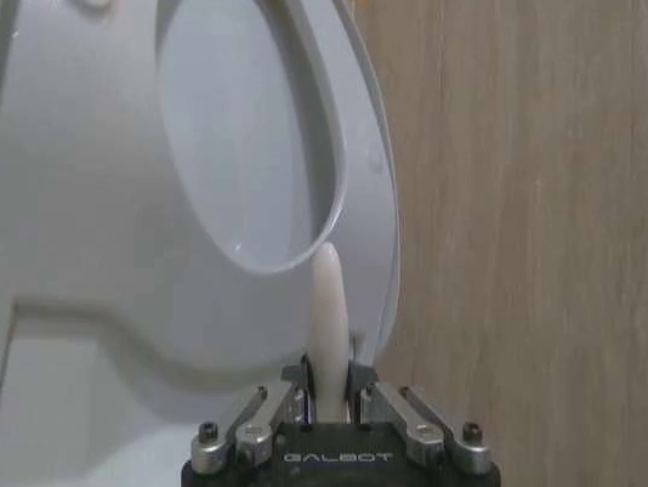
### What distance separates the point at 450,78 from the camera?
81.0 centimetres

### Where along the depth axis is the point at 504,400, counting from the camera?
65.1 centimetres

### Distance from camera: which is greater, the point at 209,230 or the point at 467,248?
the point at 467,248

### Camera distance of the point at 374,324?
46.4 centimetres

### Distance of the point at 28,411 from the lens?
24.7 centimetres

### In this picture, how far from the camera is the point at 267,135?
44.7 centimetres

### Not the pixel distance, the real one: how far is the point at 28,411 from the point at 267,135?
29.3 centimetres

